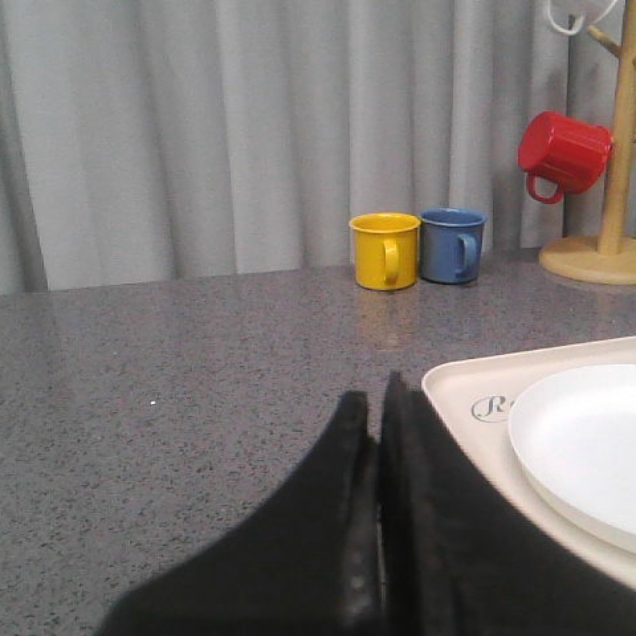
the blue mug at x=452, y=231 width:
6.8cm
